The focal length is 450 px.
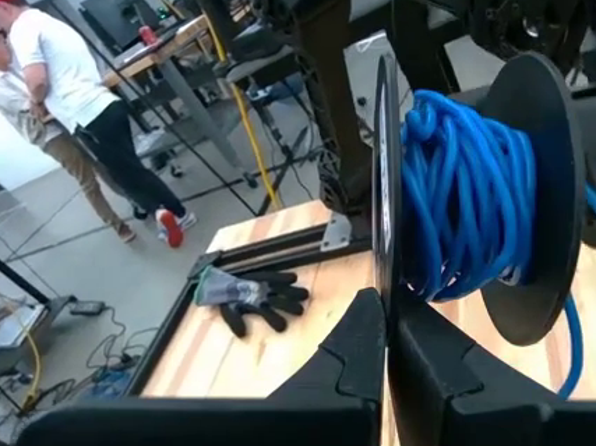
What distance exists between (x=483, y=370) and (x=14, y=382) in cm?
311.4

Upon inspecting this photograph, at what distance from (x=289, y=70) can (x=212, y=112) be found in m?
2.322

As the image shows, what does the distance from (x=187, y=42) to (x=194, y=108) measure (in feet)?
1.216

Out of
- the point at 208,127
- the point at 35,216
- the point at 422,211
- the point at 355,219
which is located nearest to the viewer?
the point at 422,211

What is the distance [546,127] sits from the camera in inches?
3.91

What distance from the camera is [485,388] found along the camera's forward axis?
0.187 ft

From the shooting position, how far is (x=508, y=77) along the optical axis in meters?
0.120

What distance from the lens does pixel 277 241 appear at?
0.811 metres

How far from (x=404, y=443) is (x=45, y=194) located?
5821 millimetres

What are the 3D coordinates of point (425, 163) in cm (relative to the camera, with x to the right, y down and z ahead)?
(3.1, -1.4, 10.7)

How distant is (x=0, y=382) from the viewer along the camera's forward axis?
267.7 cm

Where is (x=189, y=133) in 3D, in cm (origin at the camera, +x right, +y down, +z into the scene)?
(-77.5, -64.8, 337.1)

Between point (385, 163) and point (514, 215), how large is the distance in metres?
0.033

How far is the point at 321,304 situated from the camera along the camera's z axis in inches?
25.38

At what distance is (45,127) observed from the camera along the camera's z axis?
3142mm

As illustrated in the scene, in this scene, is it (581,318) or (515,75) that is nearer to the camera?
(515,75)

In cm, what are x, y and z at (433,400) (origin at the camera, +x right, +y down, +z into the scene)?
(2.0, 2.6, 6.4)

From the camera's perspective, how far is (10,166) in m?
5.166

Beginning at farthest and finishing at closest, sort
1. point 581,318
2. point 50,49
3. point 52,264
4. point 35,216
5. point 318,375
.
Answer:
point 35,216
point 52,264
point 50,49
point 581,318
point 318,375

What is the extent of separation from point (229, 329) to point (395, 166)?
0.662 meters

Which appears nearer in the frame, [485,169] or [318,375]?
[318,375]

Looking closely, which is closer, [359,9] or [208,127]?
[359,9]

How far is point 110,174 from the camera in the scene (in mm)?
2753
